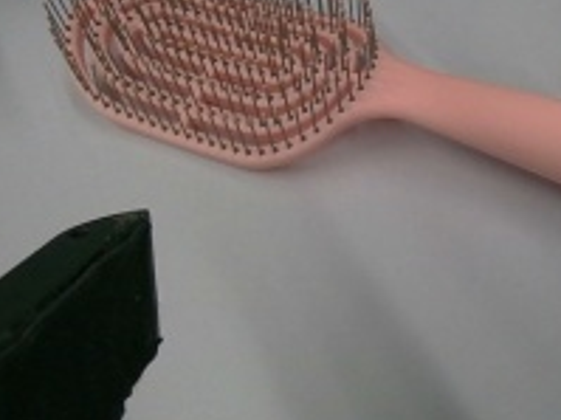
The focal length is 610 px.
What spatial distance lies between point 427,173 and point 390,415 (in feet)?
0.253

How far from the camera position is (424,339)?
16.9cm

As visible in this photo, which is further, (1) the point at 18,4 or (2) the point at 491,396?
(1) the point at 18,4

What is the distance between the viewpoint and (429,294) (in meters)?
0.175

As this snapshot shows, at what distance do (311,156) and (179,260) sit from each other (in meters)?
0.054

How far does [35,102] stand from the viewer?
0.799 ft

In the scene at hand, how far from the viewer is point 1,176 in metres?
0.228

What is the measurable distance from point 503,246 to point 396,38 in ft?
0.305

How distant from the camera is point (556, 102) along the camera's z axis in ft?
0.558

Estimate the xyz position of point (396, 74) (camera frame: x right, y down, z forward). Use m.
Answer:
(0.037, -0.043, 0.189)

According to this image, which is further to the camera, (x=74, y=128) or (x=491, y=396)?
(x=74, y=128)

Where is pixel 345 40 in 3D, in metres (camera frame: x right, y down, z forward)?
(0.023, -0.060, 0.213)

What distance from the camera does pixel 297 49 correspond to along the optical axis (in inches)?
8.48

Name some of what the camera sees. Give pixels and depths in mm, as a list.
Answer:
- hairbrush (339, 85): 199 mm

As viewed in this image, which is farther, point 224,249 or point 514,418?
point 224,249

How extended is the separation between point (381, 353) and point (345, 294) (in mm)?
21

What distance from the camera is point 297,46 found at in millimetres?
216

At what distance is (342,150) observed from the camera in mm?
206
